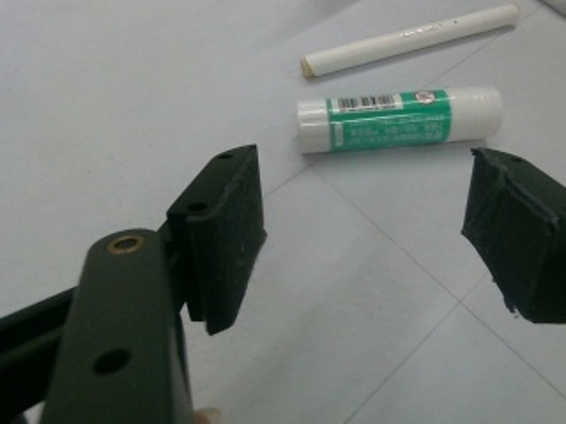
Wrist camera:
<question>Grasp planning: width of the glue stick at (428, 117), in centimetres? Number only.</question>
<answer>2.4</answer>
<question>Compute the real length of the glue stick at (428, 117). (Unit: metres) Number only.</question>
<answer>0.094</answer>
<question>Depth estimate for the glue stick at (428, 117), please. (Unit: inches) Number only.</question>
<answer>6.9</answer>
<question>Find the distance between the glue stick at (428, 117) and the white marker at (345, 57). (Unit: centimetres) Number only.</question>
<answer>7.2</answer>
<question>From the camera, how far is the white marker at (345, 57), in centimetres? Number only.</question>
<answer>21.8</answer>
